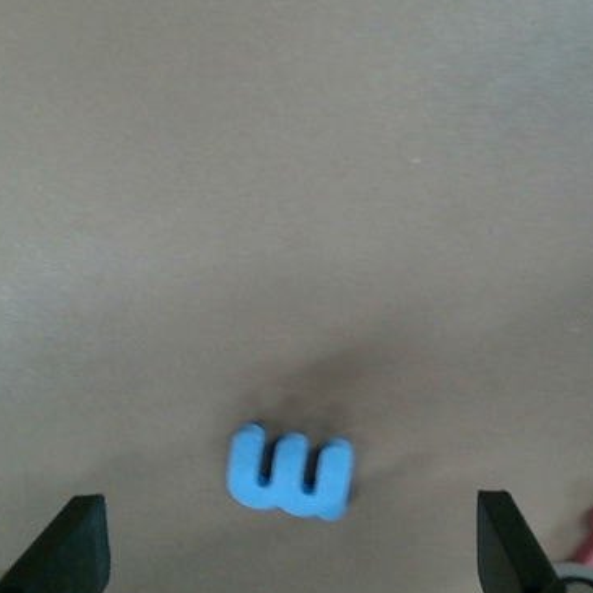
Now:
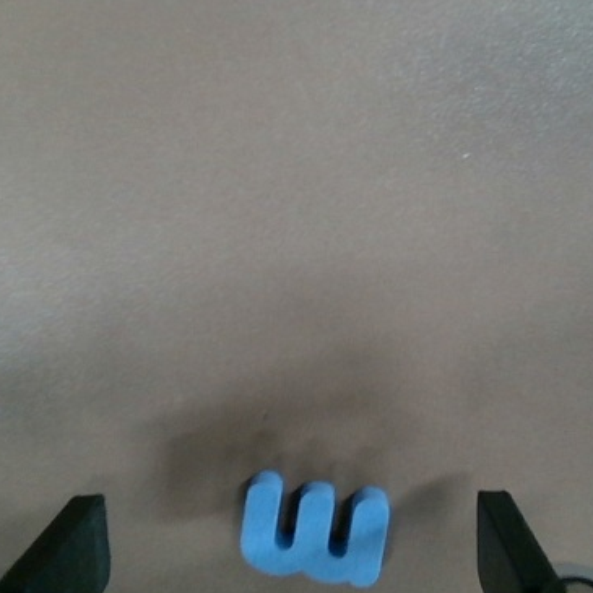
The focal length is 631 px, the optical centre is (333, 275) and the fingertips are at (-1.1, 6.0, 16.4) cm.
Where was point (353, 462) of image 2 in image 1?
[323, 416]
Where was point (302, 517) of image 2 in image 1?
[279, 462]
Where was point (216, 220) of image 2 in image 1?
[210, 213]
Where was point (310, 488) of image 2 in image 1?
[286, 438]
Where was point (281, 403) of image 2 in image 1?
[267, 368]
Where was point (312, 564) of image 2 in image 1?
[287, 500]
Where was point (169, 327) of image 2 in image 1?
[171, 302]
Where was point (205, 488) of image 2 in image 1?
[199, 436]
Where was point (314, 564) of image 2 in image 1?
[288, 500]
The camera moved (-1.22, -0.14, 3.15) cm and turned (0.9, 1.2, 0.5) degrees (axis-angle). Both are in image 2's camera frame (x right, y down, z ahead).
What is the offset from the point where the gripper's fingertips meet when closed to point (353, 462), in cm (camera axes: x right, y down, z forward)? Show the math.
Same point in image 1: (323, 416)
Lens distortion: small
Corrected for the turn = (323, 416) rotated by (-0.9, -1.2, -0.5) degrees = (311, 427)
Shift in x = 311 - 353 = -42 px
Pixels from centre = 311 - 333 = -22 px
Depth = (focal length * move right - pixels from centre * move ahead) / shift = (631 * (-1.22) - (-22) * 3.15) / (-42) = (-769.82 - (-69.3)) / (-42) = -700.52 / (-42) = 16.7 cm
Right of the camera = (x - centre x) * depth / focal length = (353 - 333) * 16.7 / 631 = 0.5 cm
Down from the camera = (y - centre y) * depth / focal length = (462 - 275) * 16.7 / 631 = 4.9 cm
Offset = (right, down, depth) - fingertips = (0.5, 4.9, 16.7) - (-1.1, 6.0, 16.4) = (1.6, -1.1, 0.3) cm
Between the fingers? yes
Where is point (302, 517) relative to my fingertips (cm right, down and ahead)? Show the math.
Same point in image 1: (279, 462)
Lens distortion: small
Corrected for the turn = (279, 462) rotated by (-0.9, -1.2, -0.5) degrees = (267, 474)
Shift in y = 474 - 517 = -43 px
Pixels from centre = 474 - 275 = 199 px
Depth = (focal length * move down - pixels from centre * move ahead) / shift = (631 * (-0.14) - 199 * 3.15) / (-43) = (-88.34 - 626.85) / (-43) = -715.19 / (-43) = 16.6 cm
Right of the camera = (x - centre x) * depth / focal length = (302 - 333) * 16.6 / 631 = -0.8 cm
Down from the camera = (y - centre y) * depth / focal length = (517 - 275) * 16.6 / 631 = 6.4 cm
Offset = (right, down, depth) - fingertips = (-0.8, 6.4, 16.6) - (-1.1, 6.0, 16.4) = (0.3, 0.4, 0.2) cm
Between the fingers? yes
